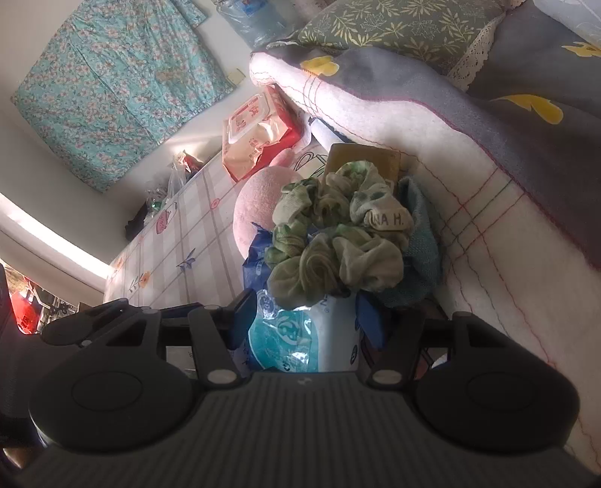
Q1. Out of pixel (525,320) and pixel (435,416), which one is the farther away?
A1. Pixel (525,320)

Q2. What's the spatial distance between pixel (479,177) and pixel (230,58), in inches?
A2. 73.4 inches

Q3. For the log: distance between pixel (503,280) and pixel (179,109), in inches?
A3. 75.6 inches

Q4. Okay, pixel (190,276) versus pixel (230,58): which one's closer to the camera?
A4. Pixel (190,276)

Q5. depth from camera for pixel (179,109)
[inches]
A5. 62.5 inches

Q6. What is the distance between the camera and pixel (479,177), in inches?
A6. 5.7 inches

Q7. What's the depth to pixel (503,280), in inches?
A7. 5.1 inches

